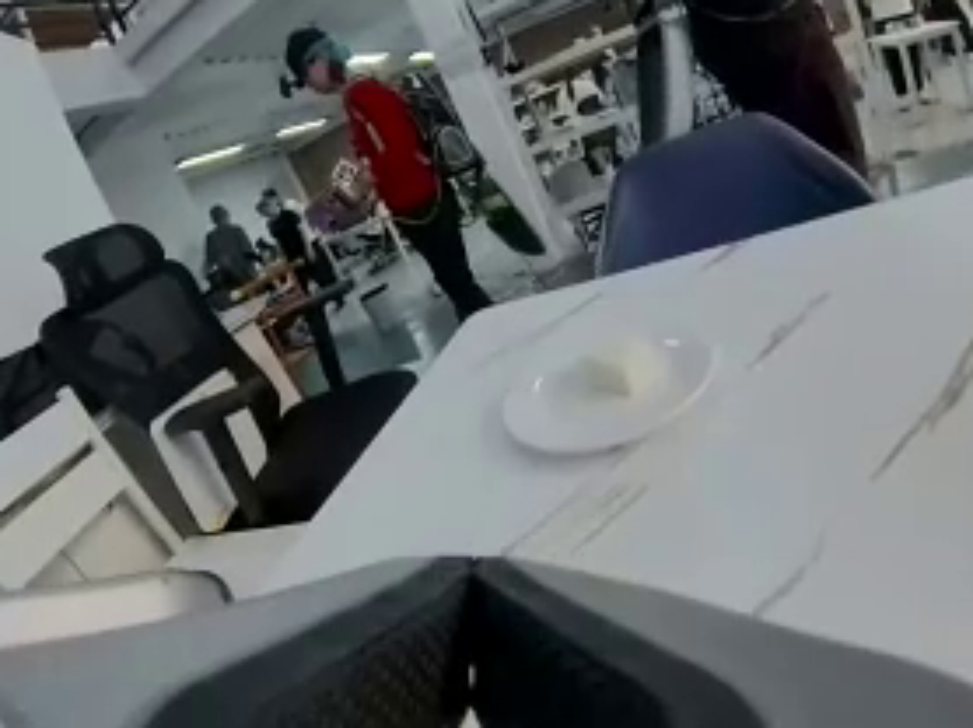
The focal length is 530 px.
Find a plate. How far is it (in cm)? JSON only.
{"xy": [554, 411], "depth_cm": 34.8}
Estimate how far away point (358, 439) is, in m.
1.12
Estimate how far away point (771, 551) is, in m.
0.18
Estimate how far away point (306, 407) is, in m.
1.41
